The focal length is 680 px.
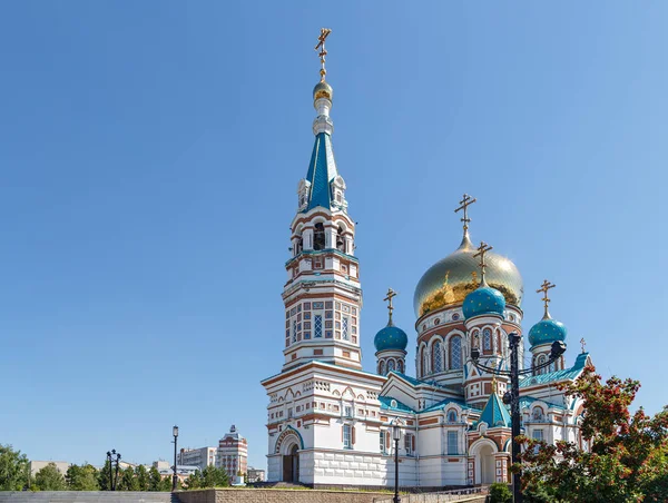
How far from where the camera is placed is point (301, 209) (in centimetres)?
3503

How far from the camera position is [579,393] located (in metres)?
16.1

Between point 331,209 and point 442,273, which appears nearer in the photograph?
point 331,209

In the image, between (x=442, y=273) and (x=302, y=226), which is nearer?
(x=302, y=226)

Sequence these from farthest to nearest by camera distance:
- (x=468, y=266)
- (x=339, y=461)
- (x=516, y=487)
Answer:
1. (x=468, y=266)
2. (x=339, y=461)
3. (x=516, y=487)

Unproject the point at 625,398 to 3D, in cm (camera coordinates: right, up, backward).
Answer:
(659, -334, -1538)

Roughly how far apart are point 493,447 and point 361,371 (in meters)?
8.21

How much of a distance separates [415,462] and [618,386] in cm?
2249

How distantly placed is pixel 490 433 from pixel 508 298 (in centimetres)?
1270

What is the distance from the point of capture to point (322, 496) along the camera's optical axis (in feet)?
85.1

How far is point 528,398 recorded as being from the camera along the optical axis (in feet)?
131

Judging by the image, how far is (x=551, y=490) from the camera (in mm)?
16328

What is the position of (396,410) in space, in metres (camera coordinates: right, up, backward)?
(3.39, -8.55, -36.62)

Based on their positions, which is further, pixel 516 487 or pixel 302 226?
pixel 302 226

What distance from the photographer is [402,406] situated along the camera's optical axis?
38.3m

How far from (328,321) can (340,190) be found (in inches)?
278

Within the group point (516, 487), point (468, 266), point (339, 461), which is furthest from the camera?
point (468, 266)

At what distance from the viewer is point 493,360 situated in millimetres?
39844

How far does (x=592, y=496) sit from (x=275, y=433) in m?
20.3

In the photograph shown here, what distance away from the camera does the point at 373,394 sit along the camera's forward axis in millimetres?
33156

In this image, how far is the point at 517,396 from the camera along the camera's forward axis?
1379 cm

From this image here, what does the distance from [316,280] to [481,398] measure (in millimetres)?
13441

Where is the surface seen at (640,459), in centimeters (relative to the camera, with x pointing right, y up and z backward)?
(677, -458, -1501)
